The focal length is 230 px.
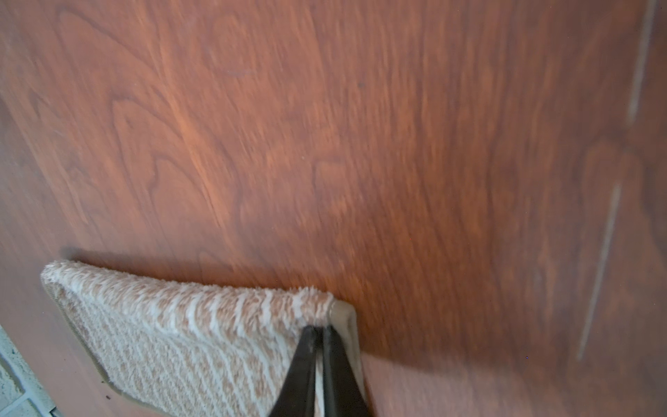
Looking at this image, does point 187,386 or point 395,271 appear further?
point 187,386

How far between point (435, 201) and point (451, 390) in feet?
0.217

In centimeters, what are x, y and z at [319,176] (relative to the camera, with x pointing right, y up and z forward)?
(-0.2, 0.9, 7.7)

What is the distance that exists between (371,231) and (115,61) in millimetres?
124

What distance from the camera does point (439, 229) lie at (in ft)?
0.221

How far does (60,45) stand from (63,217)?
0.379ft

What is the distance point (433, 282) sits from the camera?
0.240 ft

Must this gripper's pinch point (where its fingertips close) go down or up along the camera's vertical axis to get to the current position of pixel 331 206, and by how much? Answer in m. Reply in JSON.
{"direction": "up", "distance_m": 0.050}

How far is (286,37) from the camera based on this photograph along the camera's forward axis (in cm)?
6.8

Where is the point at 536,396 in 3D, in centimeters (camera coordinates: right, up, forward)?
(6.5, -5.4, 7.1)

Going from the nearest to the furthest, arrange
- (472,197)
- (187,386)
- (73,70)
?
(472,197), (73,70), (187,386)

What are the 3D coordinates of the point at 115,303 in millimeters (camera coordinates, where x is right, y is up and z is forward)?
(-126, -55, 141)

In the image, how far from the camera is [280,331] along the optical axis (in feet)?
0.314

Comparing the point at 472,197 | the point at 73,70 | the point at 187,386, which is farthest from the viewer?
the point at 187,386

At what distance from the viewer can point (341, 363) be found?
71mm

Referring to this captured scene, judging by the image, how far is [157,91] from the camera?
9.5 cm

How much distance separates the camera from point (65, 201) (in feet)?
0.519

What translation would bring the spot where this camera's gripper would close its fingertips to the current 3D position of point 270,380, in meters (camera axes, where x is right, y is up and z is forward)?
(-0.027, -0.030, 0.020)

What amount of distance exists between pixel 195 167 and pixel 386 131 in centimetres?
7.9

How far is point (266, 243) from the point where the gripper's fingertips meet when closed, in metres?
0.044

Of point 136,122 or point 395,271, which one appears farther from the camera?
point 136,122

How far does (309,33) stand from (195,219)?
88 mm

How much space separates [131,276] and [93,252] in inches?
1.87

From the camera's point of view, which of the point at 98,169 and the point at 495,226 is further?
the point at 98,169

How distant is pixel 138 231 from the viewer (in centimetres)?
13.3

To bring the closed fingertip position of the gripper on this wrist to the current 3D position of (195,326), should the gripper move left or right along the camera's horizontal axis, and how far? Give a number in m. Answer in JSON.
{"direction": "left", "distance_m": 0.063}

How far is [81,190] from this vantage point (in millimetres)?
145
